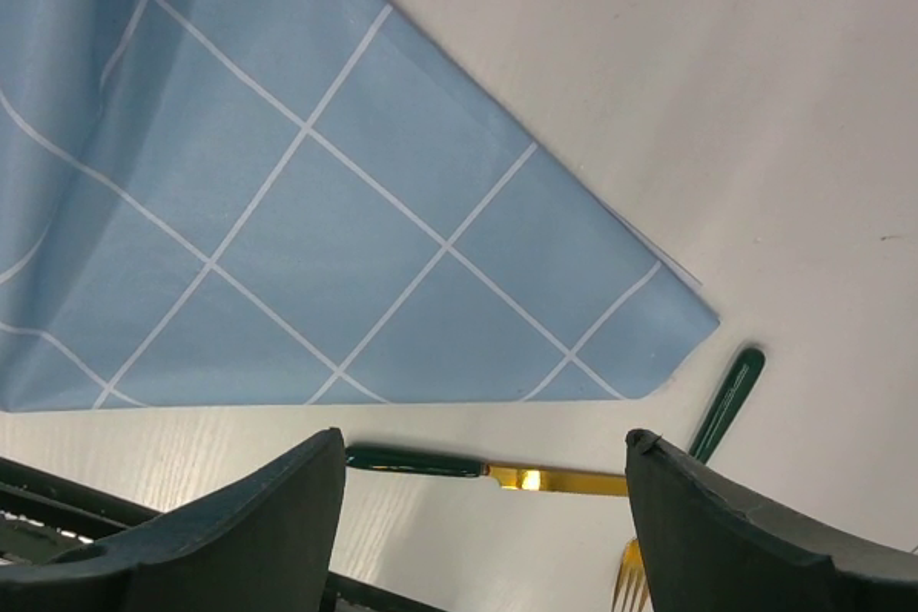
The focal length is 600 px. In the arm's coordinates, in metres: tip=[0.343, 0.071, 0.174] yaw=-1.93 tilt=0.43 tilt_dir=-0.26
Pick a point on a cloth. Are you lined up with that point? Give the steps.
Cloth: at (267, 203)
Where the gripper would land: (501, 257)
Error right in the picture ≈ -0.113 m
Error up in the picture ≈ 0.026 m
Picture right, in the arm's axes = (cos(yaw), sin(yaw)) = (cos(-1.93), sin(-1.93)) = (-0.352, -0.936)
Picture up, in the arm's axes = (-sin(yaw), cos(yaw)) = (0.936, -0.352)
Move = error right × picture right + error up × picture up = -0.113 × (-0.352, -0.936) + 0.026 × (0.936, -0.352) = (0.064, 0.097) m
Target = tip + move = (0.343, 0.071) + (0.064, 0.097) = (0.407, 0.168) m
Length of the move = √(0.064² + 0.097²) = 0.116 m
Lined up (within 0.02 m)? 0.116 ≥ 0.02, so no
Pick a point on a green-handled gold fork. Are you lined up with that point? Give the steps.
Green-handled gold fork: at (748, 364)
Where the gripper would land: (501, 257)
Error right in the picture ≈ 0.128 m
Error up in the picture ≈ -0.052 m
Picture right, in the arm's axes = (cos(yaw), sin(yaw)) = (cos(-1.93), sin(-1.93)) = (-0.352, -0.936)
Picture up, in the arm's axes = (-sin(yaw), cos(yaw)) = (0.936, -0.352)
Move = error right × picture right + error up × picture up = 0.128 × (-0.352, -0.936) + (-0.052) × (0.936, -0.352) = (-0.094, -0.102) m
Target = tip + move = (0.343, 0.071) + (-0.094, -0.102) = (0.249, -0.031) m
Length of the move = √((-0.094)² + (-0.102)²) = 0.139 m
Lined up (within 0.02 m)? 0.139 ≥ 0.02, so no
